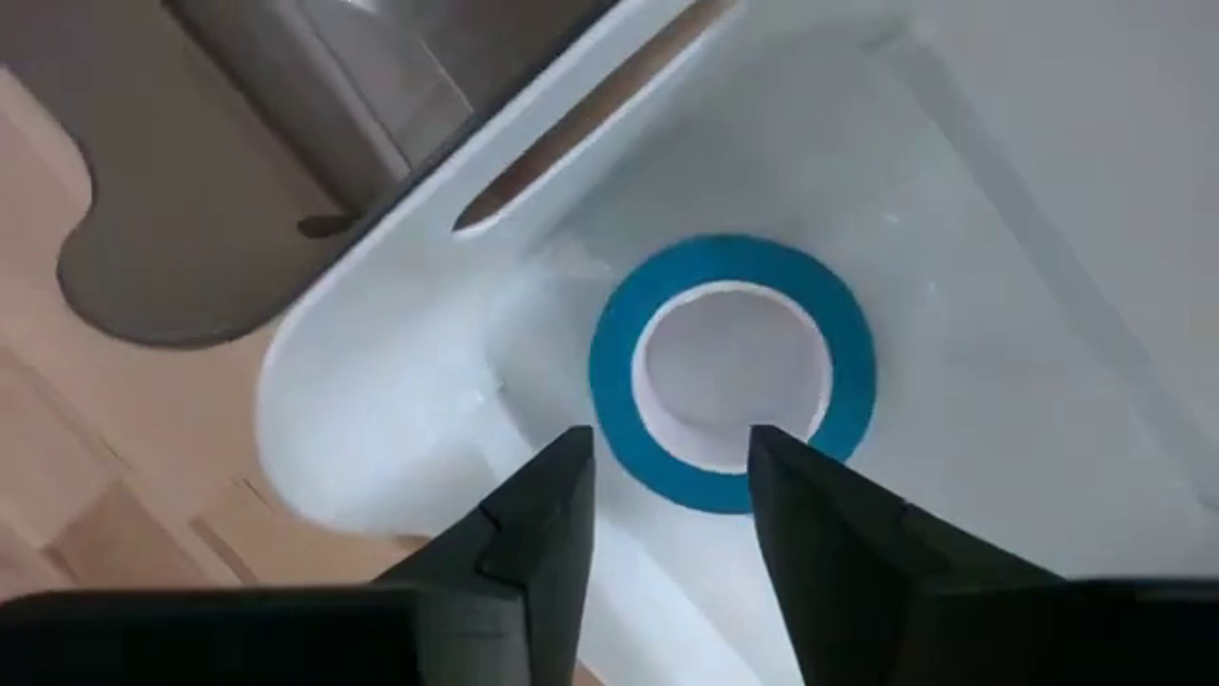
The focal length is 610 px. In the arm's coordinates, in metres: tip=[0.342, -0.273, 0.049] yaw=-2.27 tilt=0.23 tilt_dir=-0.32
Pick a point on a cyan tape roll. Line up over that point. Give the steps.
Cyan tape roll: pixel (734, 372)
Going straight down, the gripper lands at: (676, 393)
Error right in the picture ≈ 0.014 m
Error up in the picture ≈ 0.005 m
Picture right, in the arm's axes = (cos(yaw), sin(yaw)) = (cos(-2.27), sin(-2.27)) = (-0.644, -0.765)
Picture up, in the arm's axes = (-sin(yaw), cos(yaw)) = (0.765, -0.644)
Move = error right * picture right + error up * picture up = 0.014 * (-0.644, -0.765) + 0.005 * (0.765, -0.644) = (-0.005, -0.014) m
Target = tip + move = (0.342, -0.273) + (-0.005, -0.014) = (0.337, -0.287) m
Length of the move = sqrt((-0.005)^2 + (-0.014)^2) = 0.015 m
Lined up already (within 0.02 m)? 0.015 < 0.02, so yes
